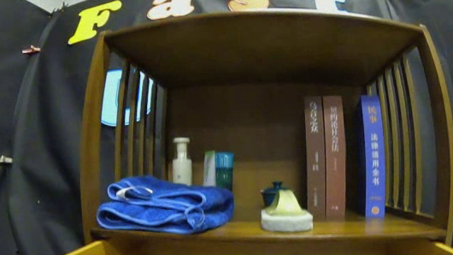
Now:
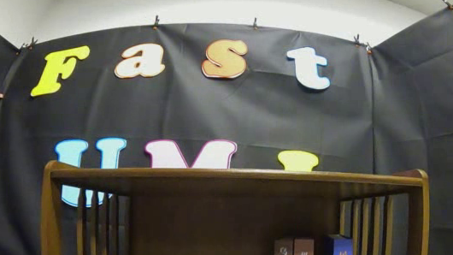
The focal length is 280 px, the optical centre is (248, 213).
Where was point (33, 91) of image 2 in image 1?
[71, 40]
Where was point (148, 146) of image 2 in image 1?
hidden
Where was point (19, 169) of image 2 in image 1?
[59, 104]
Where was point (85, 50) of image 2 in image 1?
[116, 4]
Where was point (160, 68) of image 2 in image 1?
[189, 8]
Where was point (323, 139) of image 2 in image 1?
hidden
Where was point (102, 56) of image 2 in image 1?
[133, 6]
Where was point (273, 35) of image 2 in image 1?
out of view
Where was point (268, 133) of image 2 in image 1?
hidden
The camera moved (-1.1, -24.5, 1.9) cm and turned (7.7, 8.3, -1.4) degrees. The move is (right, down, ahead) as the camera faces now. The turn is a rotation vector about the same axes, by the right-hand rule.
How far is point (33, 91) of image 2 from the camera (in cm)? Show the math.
In image 1: (71, 40)
Lens distortion: too large to triangulate
Estimated depth ≈ 90.1 cm
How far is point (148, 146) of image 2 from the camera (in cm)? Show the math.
In image 1: hidden, so can't triangulate
Estimated depth ≈ 97.9 cm
